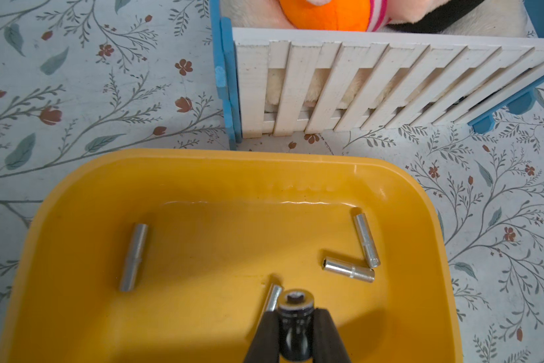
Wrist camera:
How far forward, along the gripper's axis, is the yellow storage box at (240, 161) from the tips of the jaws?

That'd be 7.1 cm.

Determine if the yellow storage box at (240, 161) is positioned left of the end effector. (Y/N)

Y.

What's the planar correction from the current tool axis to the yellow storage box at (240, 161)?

Move 3.8 cm to the left and 4.3 cm up.

